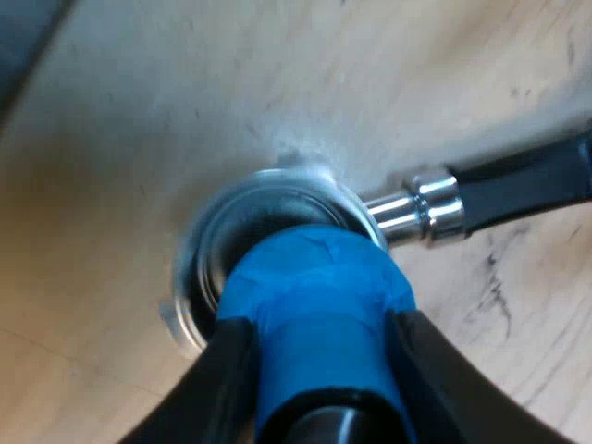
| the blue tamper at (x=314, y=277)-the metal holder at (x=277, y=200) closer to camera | the blue tamper |
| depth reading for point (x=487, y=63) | 199 mm |
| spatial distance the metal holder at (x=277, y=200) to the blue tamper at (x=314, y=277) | 30 mm |
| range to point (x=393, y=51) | 192 mm |
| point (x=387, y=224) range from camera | 177 mm |
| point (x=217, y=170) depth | 184 mm |
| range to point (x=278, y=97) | 186 mm |
